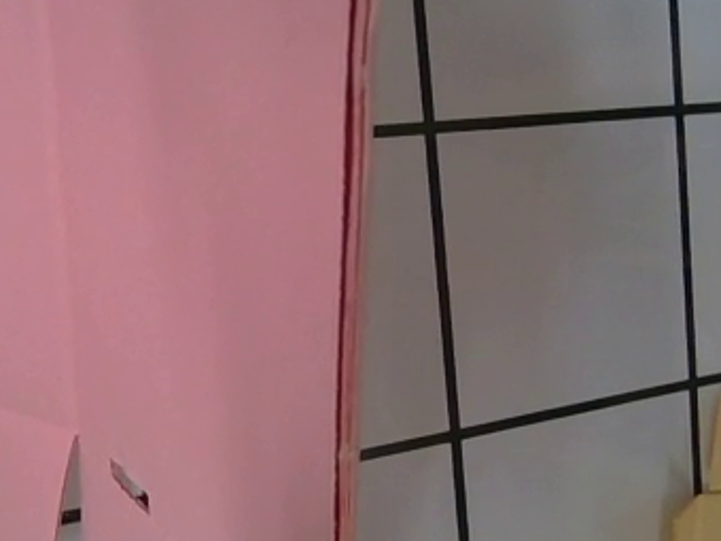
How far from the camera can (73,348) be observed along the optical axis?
0.657 feet

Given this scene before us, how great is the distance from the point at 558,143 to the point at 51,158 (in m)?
0.167

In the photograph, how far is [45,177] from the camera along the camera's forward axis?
196 millimetres

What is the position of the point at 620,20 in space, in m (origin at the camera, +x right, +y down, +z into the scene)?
(0.089, -0.086, 0.293)

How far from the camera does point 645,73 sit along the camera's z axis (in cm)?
29.8

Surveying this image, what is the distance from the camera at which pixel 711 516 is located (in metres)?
0.314

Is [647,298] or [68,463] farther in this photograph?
[647,298]

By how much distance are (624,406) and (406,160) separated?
0.121m

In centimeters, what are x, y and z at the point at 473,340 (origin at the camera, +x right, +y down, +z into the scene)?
(3.7, 2.3, 27.7)

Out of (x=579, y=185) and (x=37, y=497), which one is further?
(x=579, y=185)

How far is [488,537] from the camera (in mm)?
283

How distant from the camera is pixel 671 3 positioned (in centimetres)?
30.1

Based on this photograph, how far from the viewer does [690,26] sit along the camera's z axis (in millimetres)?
305

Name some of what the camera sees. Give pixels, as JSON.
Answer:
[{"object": "pink sheet", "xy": [73, 100]}]

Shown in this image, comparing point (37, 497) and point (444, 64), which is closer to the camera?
point (37, 497)

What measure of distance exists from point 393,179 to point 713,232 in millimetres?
130

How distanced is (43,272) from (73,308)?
12 millimetres

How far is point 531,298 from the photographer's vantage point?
284mm
